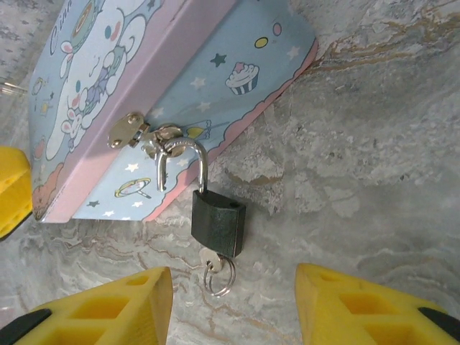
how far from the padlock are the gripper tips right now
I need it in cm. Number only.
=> 5.1
